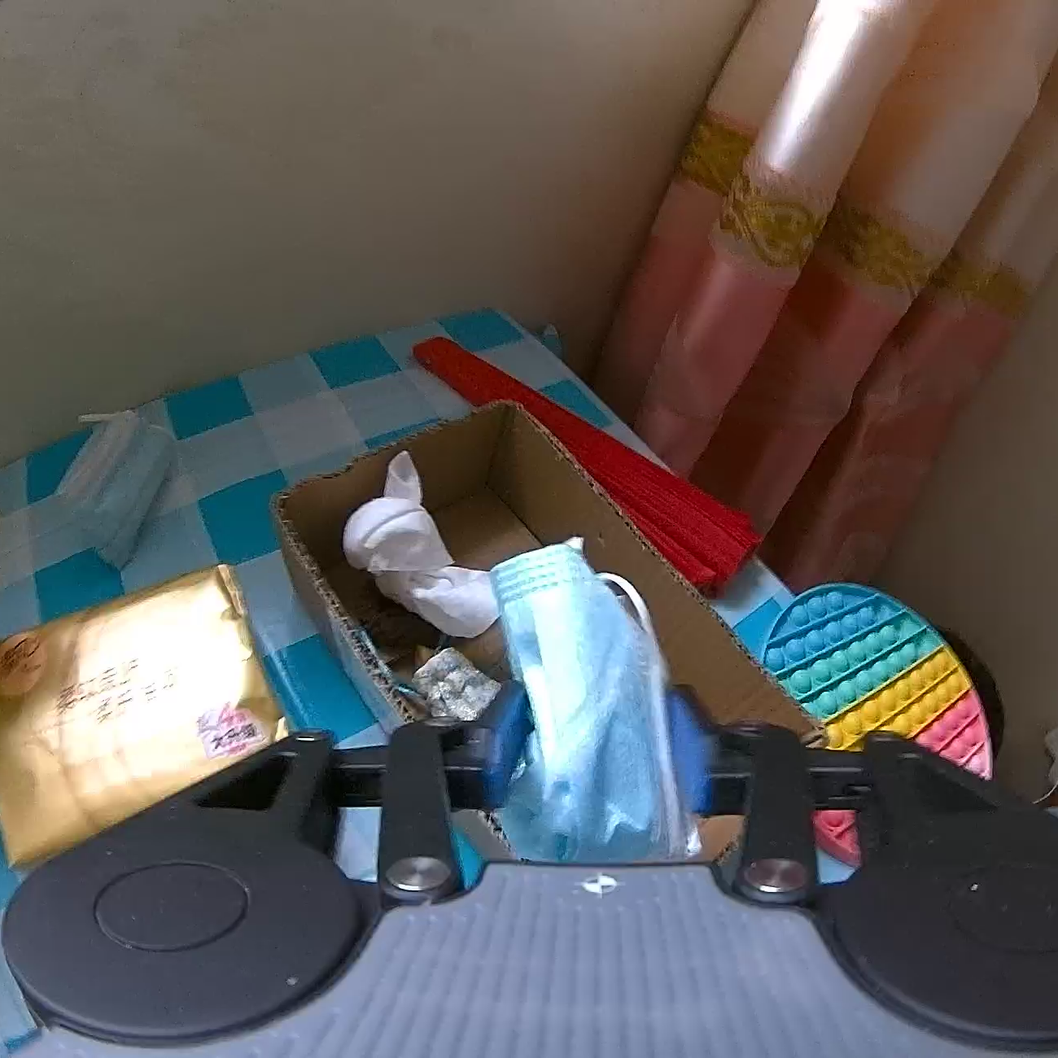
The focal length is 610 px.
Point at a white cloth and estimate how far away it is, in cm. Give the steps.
Pixel: (391, 534)
Opposite edges: (373, 500), (463, 636)
Apparent span = √((463 − 373)² + (636 − 500)²) = 163 px
Actual span ≈ 6.8 cm
Depth = focal length × actual span / apparent span = 610 × 6.8 / 163 = 25.4 cm
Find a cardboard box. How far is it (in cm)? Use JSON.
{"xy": [504, 490], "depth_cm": 33.1}
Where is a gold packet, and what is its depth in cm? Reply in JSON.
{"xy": [111, 706], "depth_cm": 15.8}
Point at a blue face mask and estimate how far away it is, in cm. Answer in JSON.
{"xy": [595, 791], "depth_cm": 11.1}
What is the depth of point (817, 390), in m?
0.489
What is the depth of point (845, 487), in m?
0.654
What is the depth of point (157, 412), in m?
0.308
